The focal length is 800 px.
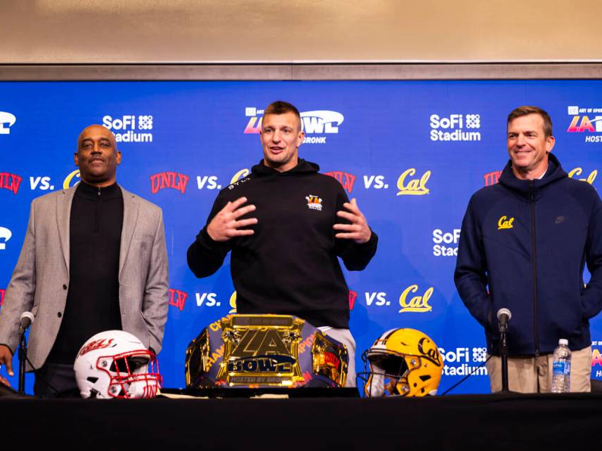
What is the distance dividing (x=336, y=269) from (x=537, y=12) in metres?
2.88

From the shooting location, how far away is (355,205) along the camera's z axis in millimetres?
3543

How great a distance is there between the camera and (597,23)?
5.52 meters

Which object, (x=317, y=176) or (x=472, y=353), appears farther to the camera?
(x=472, y=353)

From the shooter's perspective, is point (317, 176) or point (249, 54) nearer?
point (317, 176)

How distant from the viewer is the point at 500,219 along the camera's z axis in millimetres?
3762

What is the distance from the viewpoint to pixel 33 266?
12.8 ft

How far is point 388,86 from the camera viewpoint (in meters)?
5.47

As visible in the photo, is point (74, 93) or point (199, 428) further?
point (74, 93)

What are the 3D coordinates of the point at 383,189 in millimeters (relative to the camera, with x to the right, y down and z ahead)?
(558, -241, 5419)

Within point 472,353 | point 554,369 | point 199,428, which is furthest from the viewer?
point 472,353

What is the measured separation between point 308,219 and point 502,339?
112 cm

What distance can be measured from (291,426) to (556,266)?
6.24 feet

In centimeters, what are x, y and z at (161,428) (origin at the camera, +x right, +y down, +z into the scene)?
(-38, 55, 216)

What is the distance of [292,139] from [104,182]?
0.98m

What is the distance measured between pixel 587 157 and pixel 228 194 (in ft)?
9.14

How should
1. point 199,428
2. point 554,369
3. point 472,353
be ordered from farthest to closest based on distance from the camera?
point 472,353
point 554,369
point 199,428

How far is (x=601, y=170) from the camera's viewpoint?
540 cm

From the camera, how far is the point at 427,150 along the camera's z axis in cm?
543

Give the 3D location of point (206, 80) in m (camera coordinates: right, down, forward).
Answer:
(-0.65, -0.99, 5.48)

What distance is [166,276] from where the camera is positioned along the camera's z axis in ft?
13.2

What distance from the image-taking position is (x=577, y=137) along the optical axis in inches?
213

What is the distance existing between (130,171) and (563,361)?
10.6 feet
